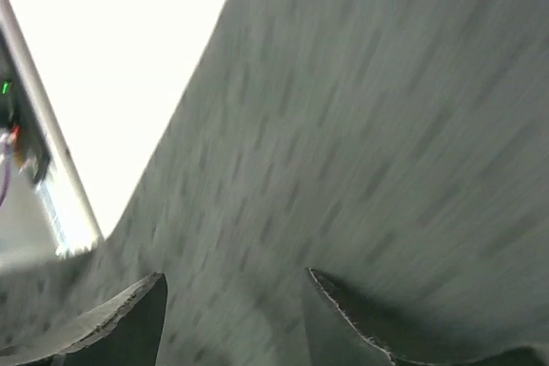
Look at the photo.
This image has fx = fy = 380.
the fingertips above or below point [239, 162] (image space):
below
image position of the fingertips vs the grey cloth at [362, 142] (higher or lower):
lower
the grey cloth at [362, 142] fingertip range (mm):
70
